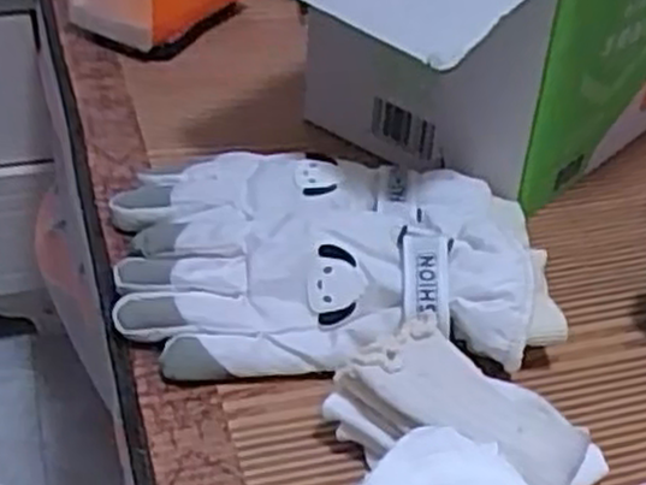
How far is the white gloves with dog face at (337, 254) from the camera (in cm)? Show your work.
Edge pixels: (114, 270), (543, 256)
Actual size ≈ 26.6 cm
Size in pixels = √((543 − 114)² + (270 − 256)²) = 429 px
Focal length ≈ 930 px
Depth = focal length × actual size ÷ size in pixels = 930 × 26.6 ÷ 429 = 57.7 cm
